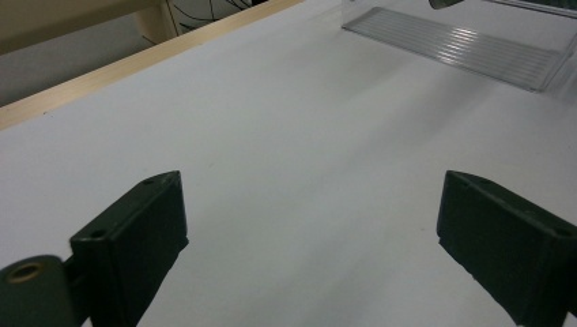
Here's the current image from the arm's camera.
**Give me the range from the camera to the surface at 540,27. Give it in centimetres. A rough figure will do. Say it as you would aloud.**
Thirty-nine centimetres

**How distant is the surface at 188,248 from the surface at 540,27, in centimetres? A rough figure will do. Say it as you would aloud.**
Fifty-one centimetres

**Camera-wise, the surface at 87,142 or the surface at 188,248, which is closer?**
The surface at 188,248

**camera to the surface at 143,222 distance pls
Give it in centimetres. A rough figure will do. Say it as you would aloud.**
Seven centimetres

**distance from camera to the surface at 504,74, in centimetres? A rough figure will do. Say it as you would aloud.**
Thirty-three centimetres

